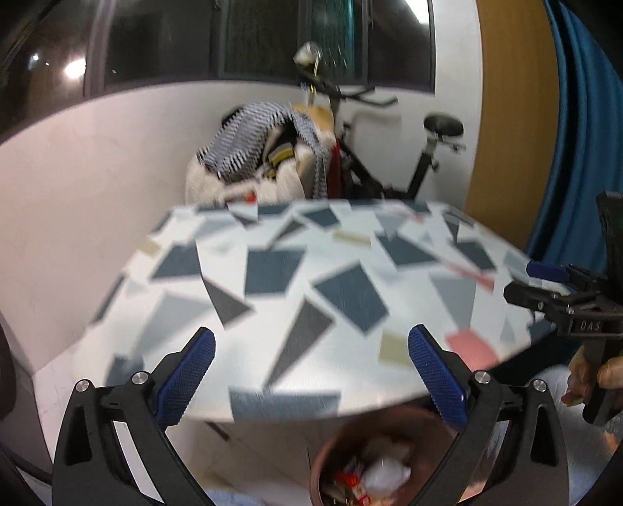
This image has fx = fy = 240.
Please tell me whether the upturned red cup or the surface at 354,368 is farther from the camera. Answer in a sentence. This image doesn't seem to have an upturned red cup in it.
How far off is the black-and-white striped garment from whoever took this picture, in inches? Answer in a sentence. I'd estimate 33.9 inches.
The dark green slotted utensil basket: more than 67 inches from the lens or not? No dark green slotted utensil basket in view, so I can't say.
